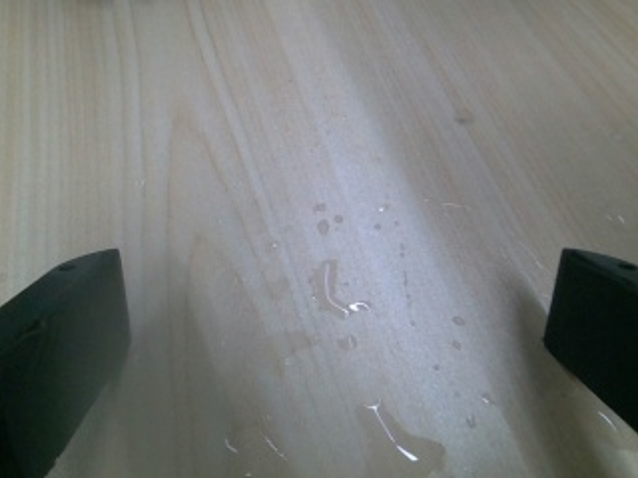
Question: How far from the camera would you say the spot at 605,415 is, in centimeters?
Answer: 9.2 centimeters, roughly.

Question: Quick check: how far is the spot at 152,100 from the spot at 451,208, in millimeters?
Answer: Roughly 91 millimeters in a straight line.

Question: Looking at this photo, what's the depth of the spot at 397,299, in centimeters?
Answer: The camera is 10.2 centimeters from the spot at 397,299.

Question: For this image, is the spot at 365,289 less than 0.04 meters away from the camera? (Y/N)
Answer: N.

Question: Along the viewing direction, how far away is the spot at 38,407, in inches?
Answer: It's about 2.3 inches away.

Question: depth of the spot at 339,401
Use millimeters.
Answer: About 91 millimeters from the camera.

